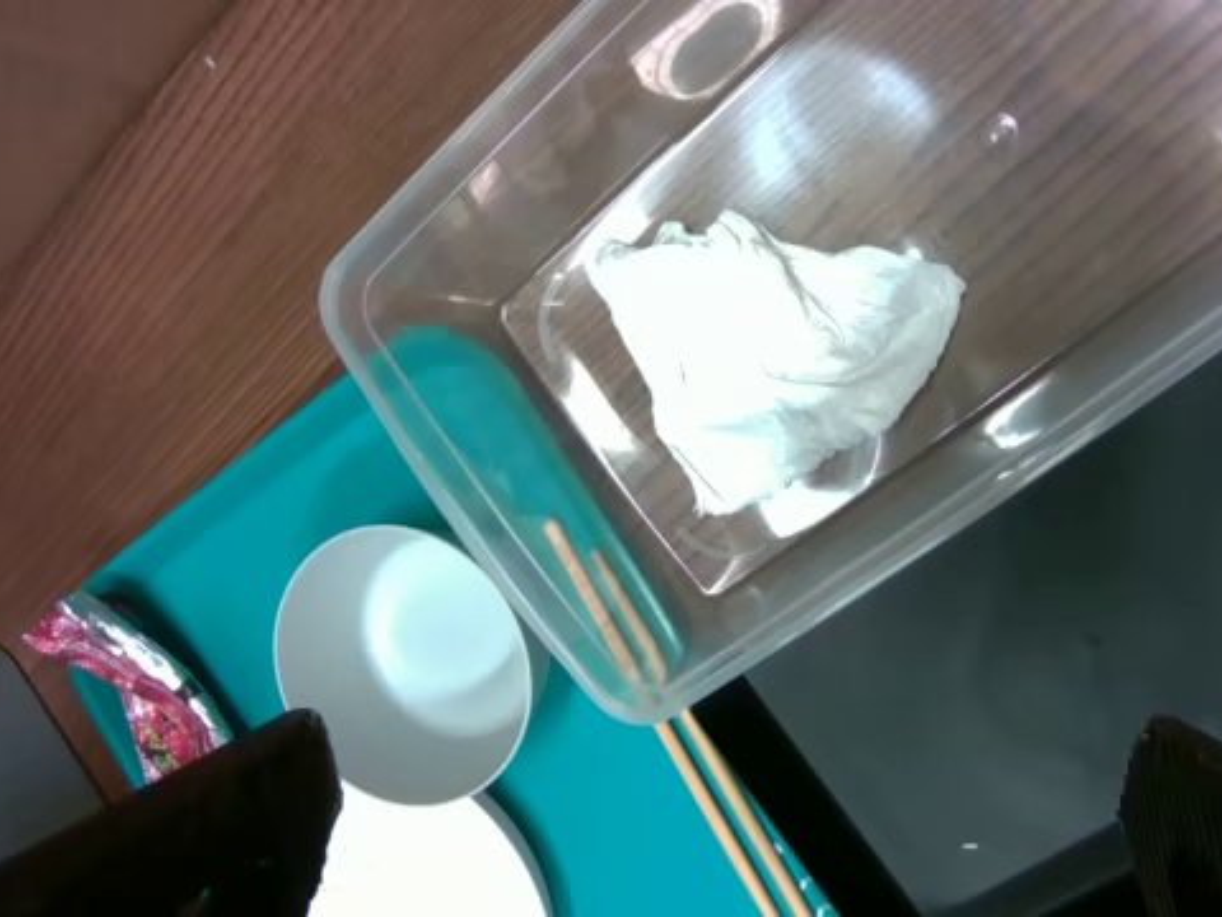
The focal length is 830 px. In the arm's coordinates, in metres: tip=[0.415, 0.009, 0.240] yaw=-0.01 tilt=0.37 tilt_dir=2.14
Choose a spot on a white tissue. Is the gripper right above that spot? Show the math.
White tissue: at (787, 334)
Where the gripper would land: (857, 470)
Error right in the image: about -0.026 m
Error up in the image: about 0.054 m
Image right, in the arm's axes = (cos(yaw), sin(yaw)) = (cos(-0.01), sin(-0.01)) = (1.000, -0.010)
Image up, in the arm's axes = (-sin(yaw), cos(yaw)) = (0.010, 1.000)
Move = error right * image right + error up * image up = -0.026 * (1.000, -0.010) + 0.054 * (0.010, 1.000) = (-0.025, 0.054) m
Goal = tip + move = (0.415, 0.009) + (-0.025, 0.054) = (0.390, 0.063) m
Length of the move = sqrt((-0.025)^2 + 0.054^2) = 0.060 m
Lined up (within 0.02 m)? 0.060 >= 0.02, so no
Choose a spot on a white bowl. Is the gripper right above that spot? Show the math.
White bowl: at (403, 648)
Where the gripper would land: (857, 470)
Error right in the image: about -0.208 m
Error up in the image: about -0.091 m
Image right, in the arm's axes = (cos(yaw), sin(yaw)) = (cos(-0.01), sin(-0.01)) = (1.000, -0.010)
Image up, in the arm's axes = (-sin(yaw), cos(yaw)) = (0.010, 1.000)
Move = error right * image right + error up * image up = -0.208 * (1.000, -0.010) + (-0.091) * (0.010, 1.000) = (-0.209, -0.089) m
Goal = tip + move = (0.415, 0.009) + (-0.209, -0.089) = (0.206, -0.080) m
Length of the move = sqrt((-0.209)^2 + (-0.089)^2) = 0.227 m
Lined up (within 0.02 m)? 0.227 >= 0.02, so no
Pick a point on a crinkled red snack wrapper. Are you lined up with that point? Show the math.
Crinkled red snack wrapper: at (80, 635)
Where the gripper would land: (857, 470)
Error right in the image: about -0.365 m
Error up in the image: about -0.088 m
Image right, in the arm's axes = (cos(yaw), sin(yaw)) = (cos(-0.01), sin(-0.01)) = (1.000, -0.010)
Image up, in the arm's axes = (-sin(yaw), cos(yaw)) = (0.010, 1.000)
Move = error right * image right + error up * image up = -0.365 * (1.000, -0.010) + (-0.088) * (0.010, 1.000) = (-0.366, -0.084) m
Goal = tip + move = (0.415, 0.009) + (-0.366, -0.084) = (0.049, -0.075) m
Length of the move = sqrt((-0.366)^2 + (-0.084)^2) = 0.376 m
Lined up (within 0.02 m)? 0.376 >= 0.02, so no
